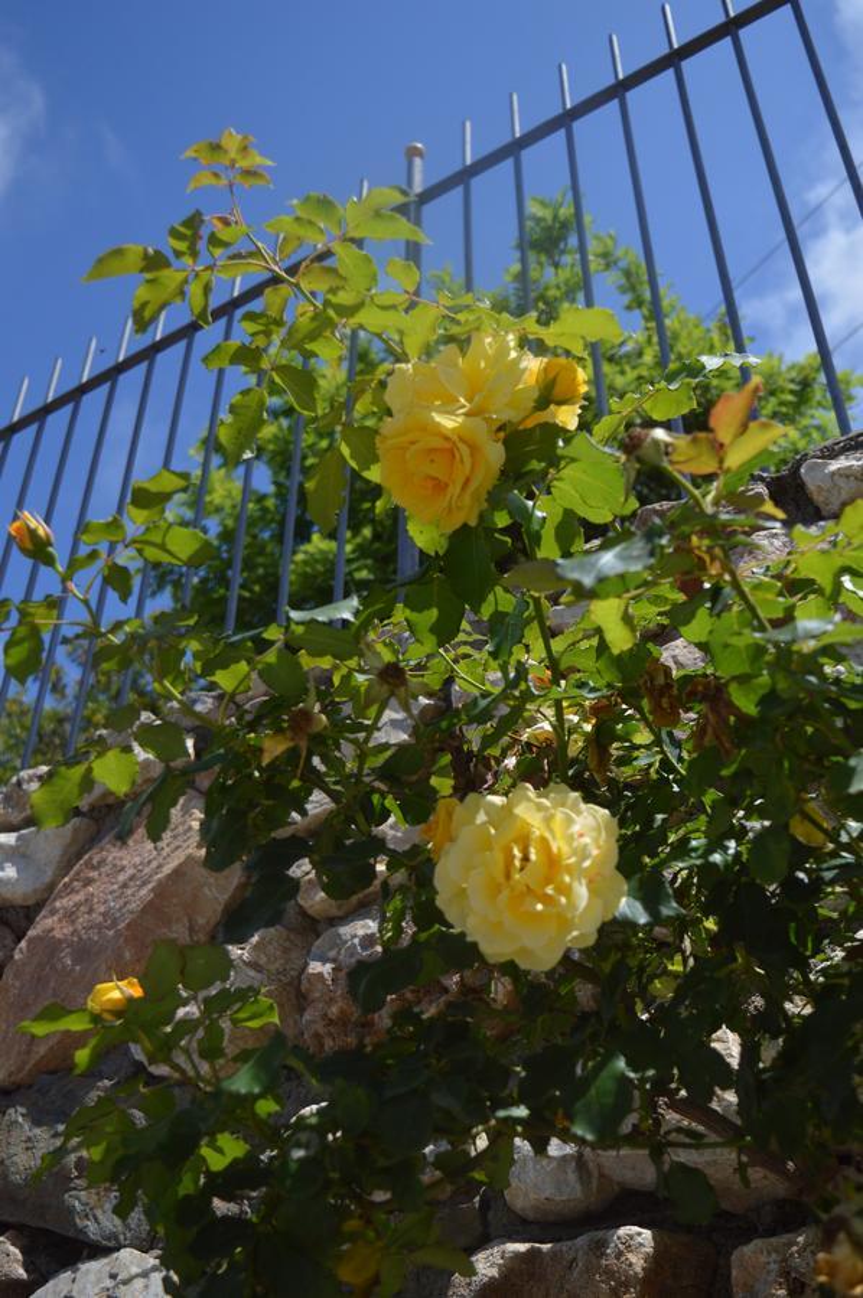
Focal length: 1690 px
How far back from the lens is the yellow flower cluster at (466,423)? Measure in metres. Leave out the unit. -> 0.991
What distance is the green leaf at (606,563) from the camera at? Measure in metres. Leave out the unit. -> 0.875
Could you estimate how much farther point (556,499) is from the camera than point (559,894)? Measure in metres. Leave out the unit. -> 0.187
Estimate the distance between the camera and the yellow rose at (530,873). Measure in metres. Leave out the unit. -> 0.912
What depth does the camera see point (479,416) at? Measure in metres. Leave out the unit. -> 1.022
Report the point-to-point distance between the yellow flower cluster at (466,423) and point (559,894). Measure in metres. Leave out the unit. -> 0.280
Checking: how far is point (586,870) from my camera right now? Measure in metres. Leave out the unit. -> 0.922
